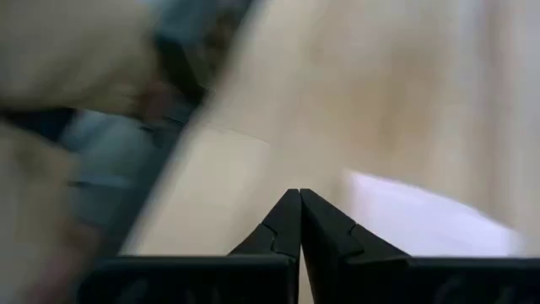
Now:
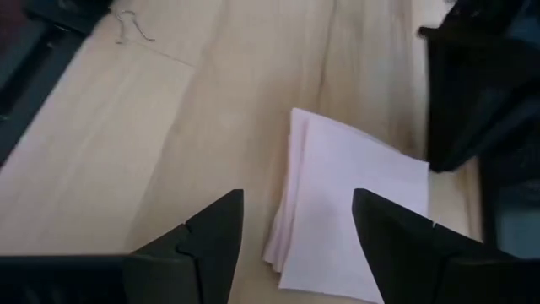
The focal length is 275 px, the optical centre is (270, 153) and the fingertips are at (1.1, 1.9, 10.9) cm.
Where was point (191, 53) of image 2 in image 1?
[267, 134]
